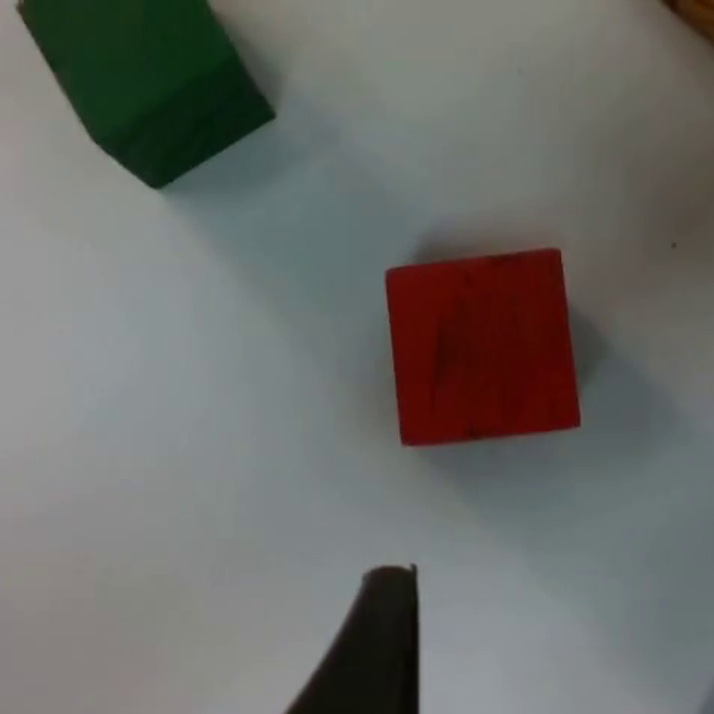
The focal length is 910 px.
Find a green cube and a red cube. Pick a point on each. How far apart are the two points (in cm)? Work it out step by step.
Green cube: at (148, 71), depth ≈ 25.8 cm
Red cube: at (478, 325), depth ≈ 24.4 cm
Offset in the image plane ≈ 11.6 cm
Depth offset = 25.8 − 24.4 = 1.4 cm
Straight-line distance = √(offset in the image plane² + depth offset²) = √(11.6² + 1.4²) = 11.7 cm
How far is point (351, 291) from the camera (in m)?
0.296
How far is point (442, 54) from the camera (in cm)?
30.1
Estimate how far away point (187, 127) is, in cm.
27.7
